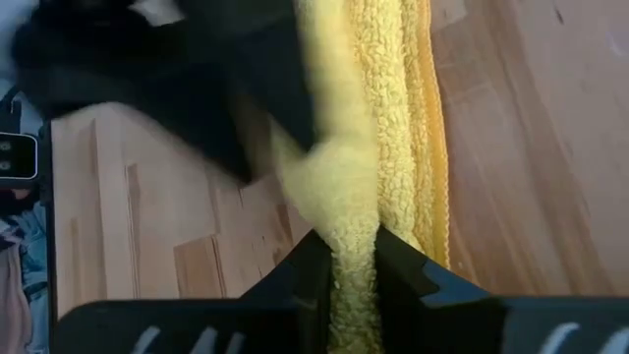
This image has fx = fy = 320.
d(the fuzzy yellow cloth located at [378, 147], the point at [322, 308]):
5 centimeters
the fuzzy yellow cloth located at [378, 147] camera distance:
10 centimeters
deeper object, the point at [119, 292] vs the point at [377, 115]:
the point at [119, 292]
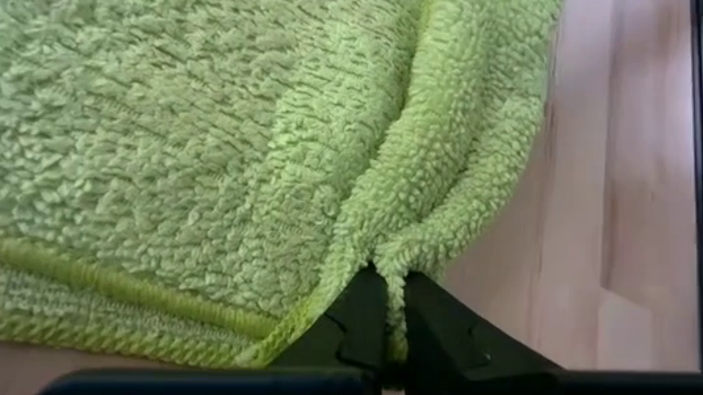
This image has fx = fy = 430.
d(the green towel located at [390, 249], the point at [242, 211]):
4 centimeters
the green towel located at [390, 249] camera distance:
10 centimeters
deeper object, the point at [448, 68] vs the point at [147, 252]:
the point at [448, 68]
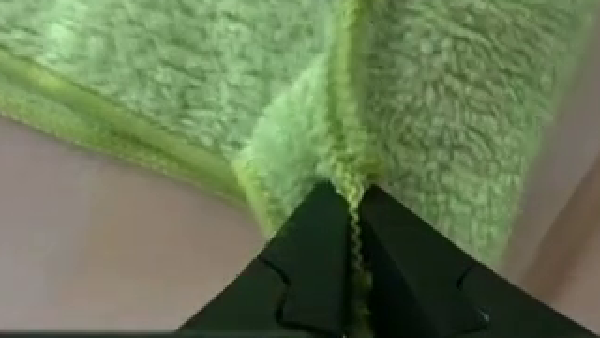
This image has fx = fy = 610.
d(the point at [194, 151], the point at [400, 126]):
4 centimeters
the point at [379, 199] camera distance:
10 centimeters
